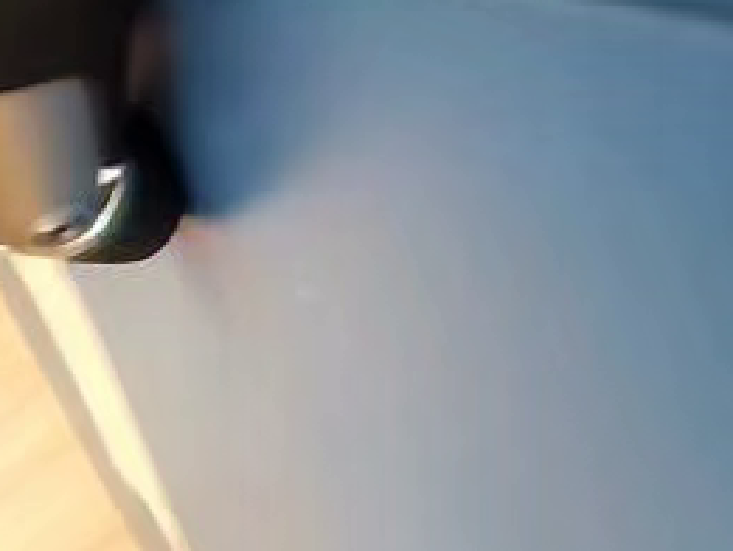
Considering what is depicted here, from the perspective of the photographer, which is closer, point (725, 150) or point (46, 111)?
point (725, 150)

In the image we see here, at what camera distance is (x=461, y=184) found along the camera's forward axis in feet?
0.212

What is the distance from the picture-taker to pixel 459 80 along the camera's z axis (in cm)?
6.0

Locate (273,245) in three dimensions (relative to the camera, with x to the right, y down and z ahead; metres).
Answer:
(-0.009, -0.003, 0.095)

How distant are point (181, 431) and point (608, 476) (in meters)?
0.095

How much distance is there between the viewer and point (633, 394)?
0.060 metres

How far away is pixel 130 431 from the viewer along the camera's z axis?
0.559ft

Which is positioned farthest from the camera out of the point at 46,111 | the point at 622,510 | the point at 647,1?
the point at 46,111

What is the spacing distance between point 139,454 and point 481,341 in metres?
0.116

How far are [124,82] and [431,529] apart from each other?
0.056 m

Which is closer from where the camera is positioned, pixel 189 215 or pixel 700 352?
pixel 700 352

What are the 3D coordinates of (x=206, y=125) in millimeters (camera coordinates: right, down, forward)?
(-16, -16, 94)

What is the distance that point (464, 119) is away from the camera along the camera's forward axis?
61 millimetres

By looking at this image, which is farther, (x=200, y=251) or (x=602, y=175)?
(x=200, y=251)

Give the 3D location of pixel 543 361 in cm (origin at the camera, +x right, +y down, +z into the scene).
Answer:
(1.3, 0.6, 6.6)

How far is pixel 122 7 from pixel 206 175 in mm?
21

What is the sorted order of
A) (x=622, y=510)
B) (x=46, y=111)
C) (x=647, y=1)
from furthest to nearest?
(x=46, y=111)
(x=622, y=510)
(x=647, y=1)

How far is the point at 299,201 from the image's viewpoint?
0.282ft

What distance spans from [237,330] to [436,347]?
0.138 ft

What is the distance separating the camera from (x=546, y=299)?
0.063m

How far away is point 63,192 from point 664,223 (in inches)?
2.66

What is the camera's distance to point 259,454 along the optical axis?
0.125 meters

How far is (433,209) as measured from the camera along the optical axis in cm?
6.9
